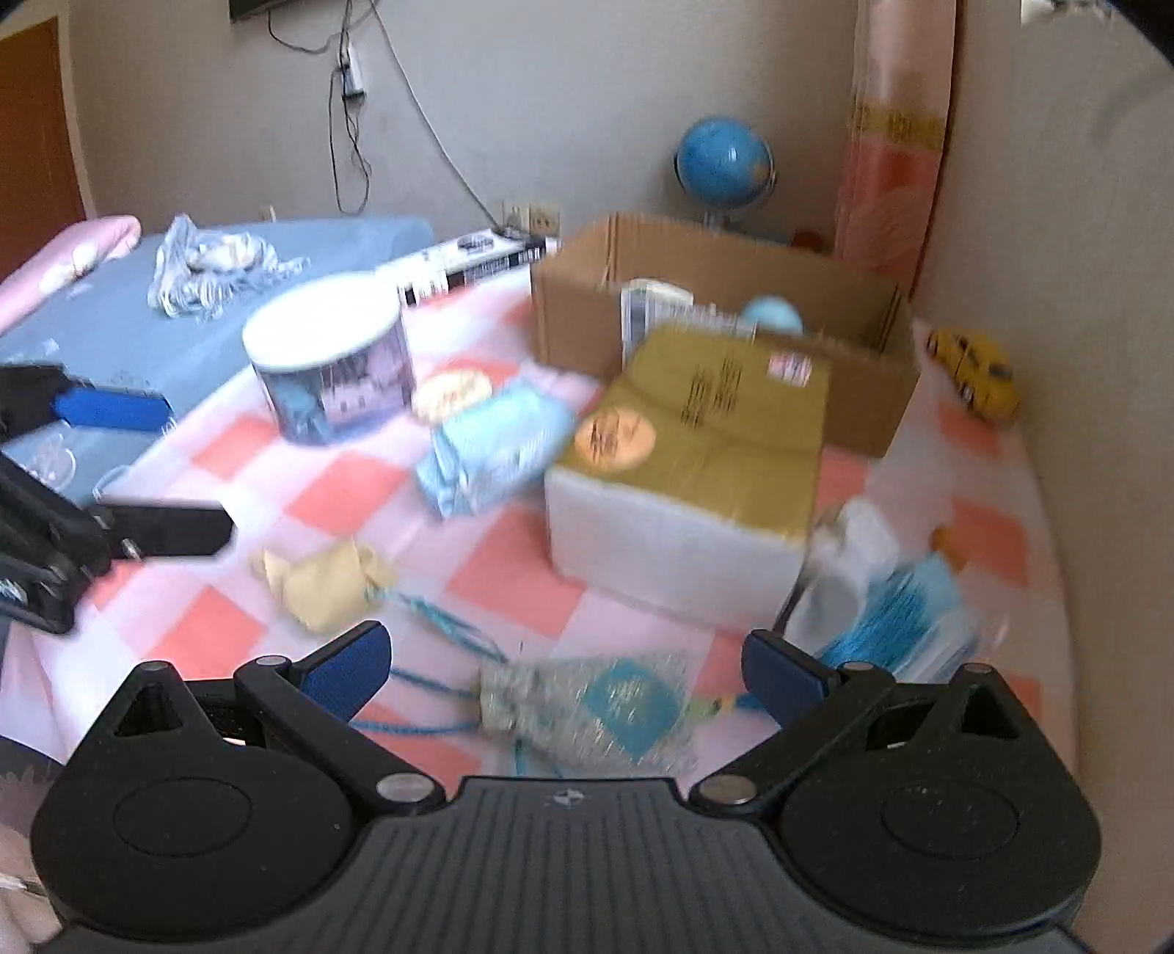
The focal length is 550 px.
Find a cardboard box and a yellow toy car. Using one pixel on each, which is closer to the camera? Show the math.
Cardboard box: pixel (682, 494), depth ~ 18.2 cm
Yellow toy car: pixel (976, 362), depth ~ 31.9 cm
Compare the depths: 18.2 < 31.9
Closer to the camera: cardboard box
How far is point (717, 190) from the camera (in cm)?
93.9
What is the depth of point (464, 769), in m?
0.172
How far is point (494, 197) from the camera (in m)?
1.333
